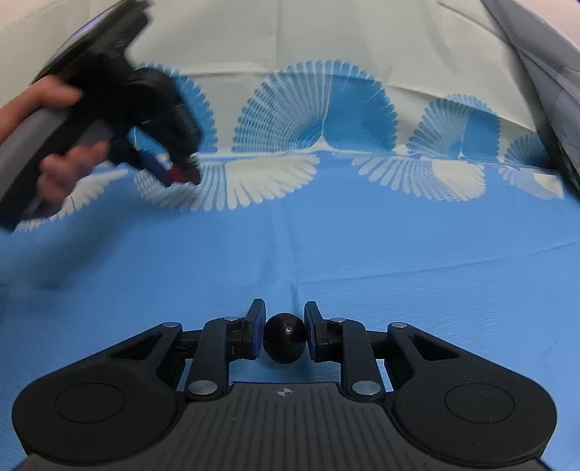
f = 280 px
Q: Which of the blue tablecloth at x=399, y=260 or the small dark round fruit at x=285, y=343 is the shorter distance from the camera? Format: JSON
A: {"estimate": "small dark round fruit"}
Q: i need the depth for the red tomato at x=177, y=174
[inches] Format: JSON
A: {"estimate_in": 9.7}
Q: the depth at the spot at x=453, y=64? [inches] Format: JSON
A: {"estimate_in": 15.2}
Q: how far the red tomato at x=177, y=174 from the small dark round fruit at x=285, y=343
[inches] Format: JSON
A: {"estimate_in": 7.7}
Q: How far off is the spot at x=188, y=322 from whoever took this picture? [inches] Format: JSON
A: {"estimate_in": 6.8}
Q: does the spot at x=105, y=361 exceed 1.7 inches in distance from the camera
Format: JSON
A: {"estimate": true}
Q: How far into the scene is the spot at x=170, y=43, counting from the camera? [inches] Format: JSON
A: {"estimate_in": 12.5}
